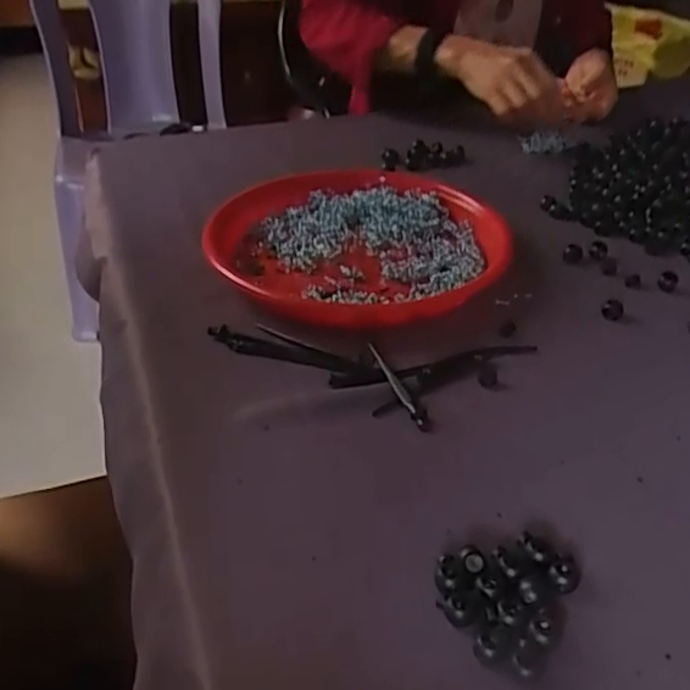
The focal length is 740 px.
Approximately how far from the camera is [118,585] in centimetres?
76.9

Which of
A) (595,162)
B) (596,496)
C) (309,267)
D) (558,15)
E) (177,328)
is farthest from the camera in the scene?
(558,15)

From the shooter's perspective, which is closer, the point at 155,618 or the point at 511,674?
the point at 511,674

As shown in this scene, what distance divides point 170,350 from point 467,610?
0.942 feet

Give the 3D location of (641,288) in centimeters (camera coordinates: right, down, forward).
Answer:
(24.8, -4.7, 61.7)

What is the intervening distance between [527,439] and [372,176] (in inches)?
14.39

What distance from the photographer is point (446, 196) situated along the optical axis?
72.1 centimetres

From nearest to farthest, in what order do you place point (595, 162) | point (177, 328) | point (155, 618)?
point (155, 618), point (177, 328), point (595, 162)

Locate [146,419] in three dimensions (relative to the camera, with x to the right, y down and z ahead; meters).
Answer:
(-0.129, 0.049, 0.480)

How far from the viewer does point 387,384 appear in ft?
1.626

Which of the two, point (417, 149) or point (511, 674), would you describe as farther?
point (417, 149)

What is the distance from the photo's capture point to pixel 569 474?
438mm

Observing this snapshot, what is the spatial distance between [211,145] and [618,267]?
526 millimetres

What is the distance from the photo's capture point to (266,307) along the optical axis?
0.551m

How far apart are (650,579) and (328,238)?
0.397 meters

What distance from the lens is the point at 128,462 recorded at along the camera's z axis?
0.471m

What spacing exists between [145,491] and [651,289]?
17.12 inches

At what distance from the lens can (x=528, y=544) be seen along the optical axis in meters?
0.381

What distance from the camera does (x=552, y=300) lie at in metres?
0.589

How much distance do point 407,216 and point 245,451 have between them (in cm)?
32.9

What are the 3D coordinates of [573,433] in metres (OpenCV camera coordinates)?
(0.145, 0.056, 0.469)

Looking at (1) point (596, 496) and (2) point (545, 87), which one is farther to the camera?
(2) point (545, 87)

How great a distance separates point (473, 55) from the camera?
91.2 cm
